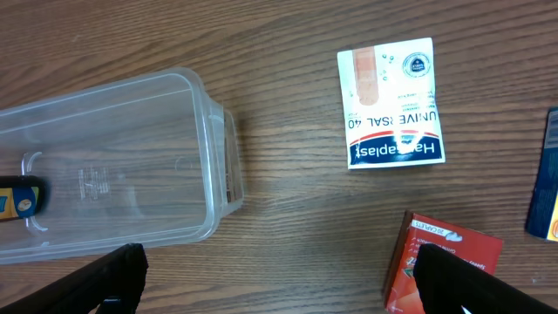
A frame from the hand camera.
The red box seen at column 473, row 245 is at a depth of 8.9in.
Measured left/right from the fingertips, the red box sits 6.2in right.
